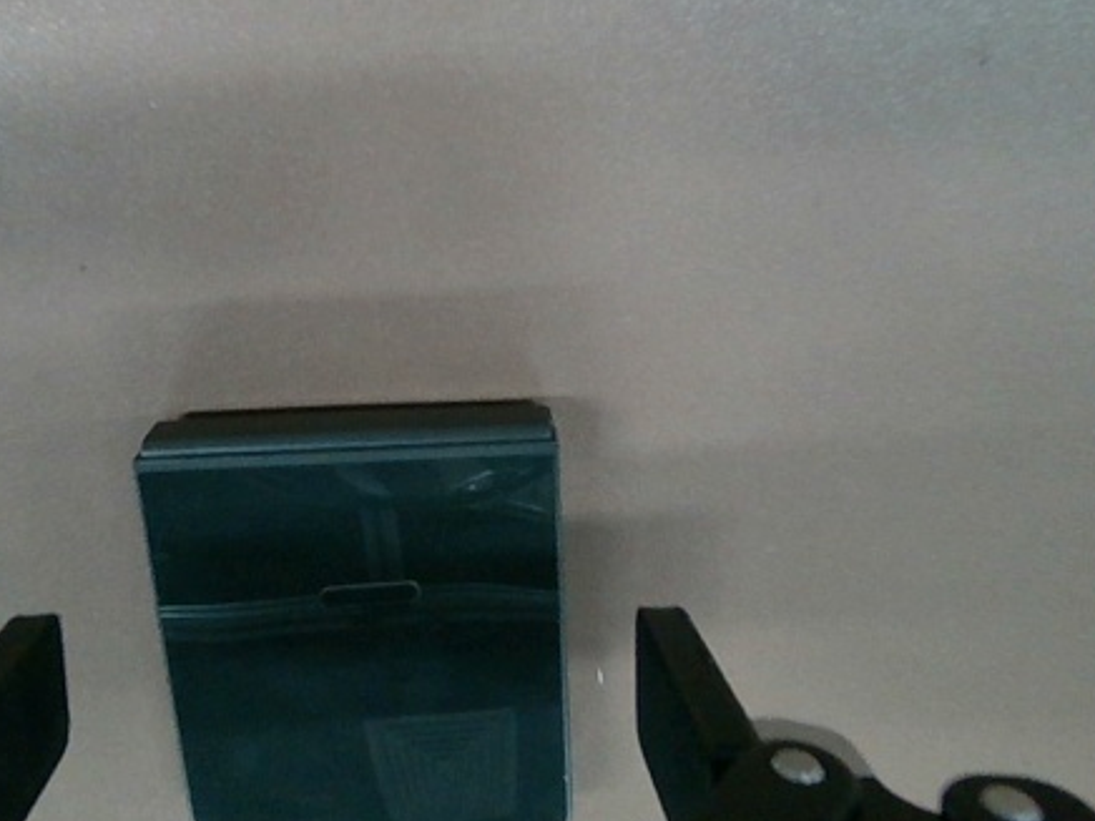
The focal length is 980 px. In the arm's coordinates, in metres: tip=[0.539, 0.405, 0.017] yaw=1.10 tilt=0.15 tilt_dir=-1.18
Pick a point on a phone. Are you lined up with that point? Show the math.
Phone: at (352, 623)
Spot straight below the gripper: (353, 620)
Error right in the image ≈ -0.001 m
Error up in the image ≈ 0.000 m
Image right, in the arm's axes = (cos(yaw), sin(yaw)) = (cos(1.10), sin(1.10)) = (0.454, 0.891)
Image up, in the arm's axes = (-sin(yaw), cos(yaw)) = (-0.891, 0.454)
Move = error right × image right + error up × image up = -0.001 × (0.454, 0.891) + 0.000 × (-0.891, 0.454) = (0.000, -0.001) m
New position = tip + move = (0.539, 0.405) + (0.000, -0.001) = (0.539, 0.404) m
Length of the move = √(0.000² + (-0.001)²) = 0.001 m
Lined up (within 0.02 m)? 0.001 < 0.02, so yes
